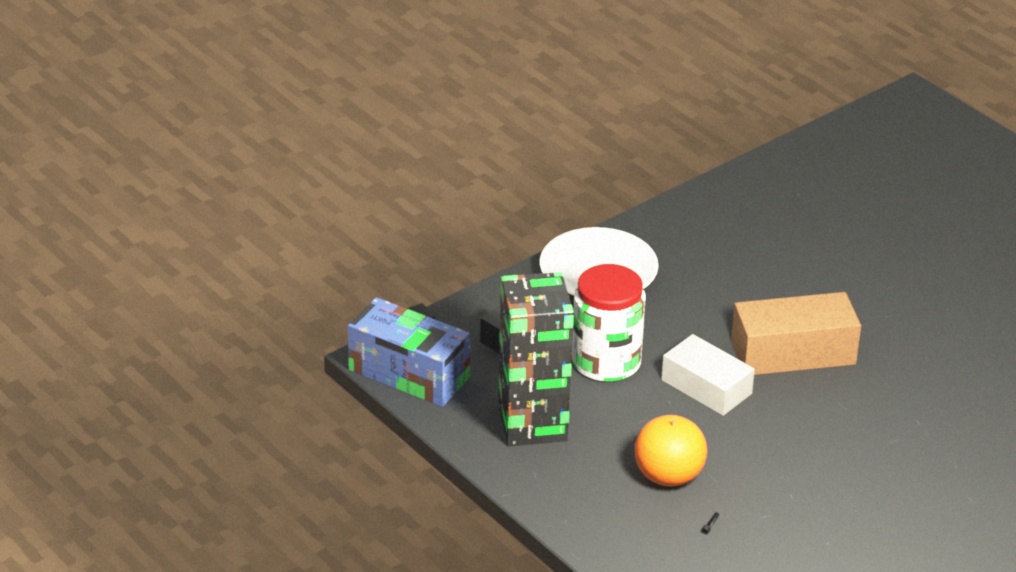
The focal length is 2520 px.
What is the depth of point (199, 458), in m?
3.940
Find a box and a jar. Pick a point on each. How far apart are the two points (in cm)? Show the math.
Box: at (535, 358), depth ≈ 284.5 cm
Jar: at (608, 322), depth ≈ 295.4 cm
Difference across the image ≈ 9.5 cm
Depth difference = 295.4 - 284.5 = 10.9 cm
Distance = √(difference across the image² + depth difference²) = √(9.5² + 10.9²) = 14.5 cm
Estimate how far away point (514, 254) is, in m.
4.368
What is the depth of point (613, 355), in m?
2.985
